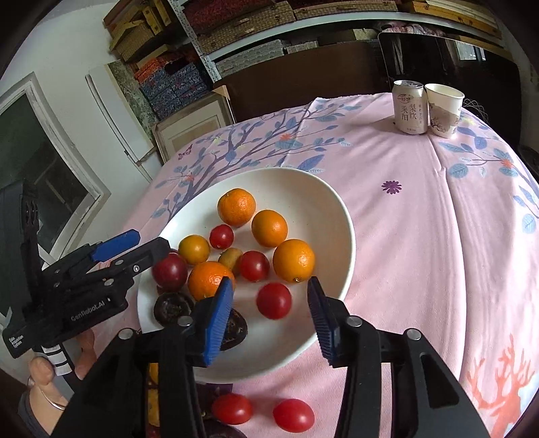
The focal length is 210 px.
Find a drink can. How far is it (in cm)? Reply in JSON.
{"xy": [408, 107], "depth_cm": 23.9}
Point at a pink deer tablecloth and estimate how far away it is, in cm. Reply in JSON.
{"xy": [438, 236], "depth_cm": 15.9}
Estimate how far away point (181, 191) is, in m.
0.411
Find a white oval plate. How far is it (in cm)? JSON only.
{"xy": [323, 201], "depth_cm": 20.6}
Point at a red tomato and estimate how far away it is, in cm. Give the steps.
Position in the image: (274, 300)
Edges: (255, 301), (291, 301)
Span in pixels = 291 − 255 = 36 px
True span ≈ 2.8 cm
Distance = focal length × true span / span in pixels = 210 × 2.8 / 36 = 16.3 cm
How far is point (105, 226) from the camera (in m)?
0.992
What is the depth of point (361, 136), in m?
0.310
